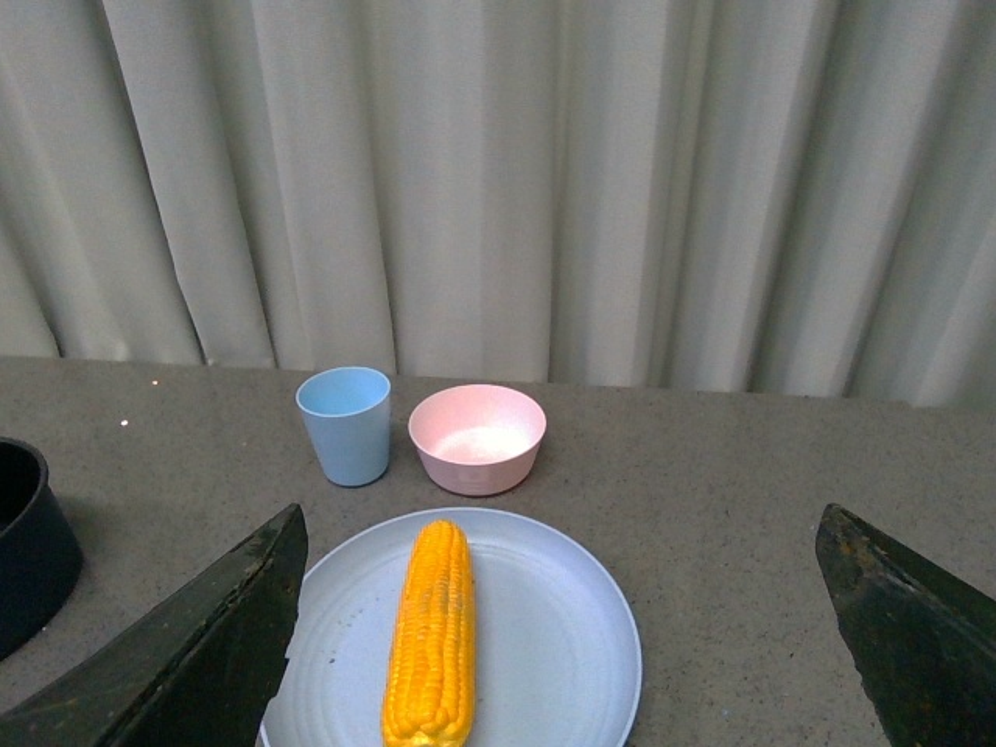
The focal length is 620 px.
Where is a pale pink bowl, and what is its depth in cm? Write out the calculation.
Pixel: (475, 434)
Edge pixels: (413, 440), (540, 440)
Span in the image = 540 - 413 = 127 px
Physical span: about 11.1 cm
Depth = focal length * physical span / span in the image = 620 * 11.1 / 127 = 54.2 cm
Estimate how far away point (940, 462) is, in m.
0.557
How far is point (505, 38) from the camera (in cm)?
50.9
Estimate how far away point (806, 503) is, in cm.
51.2
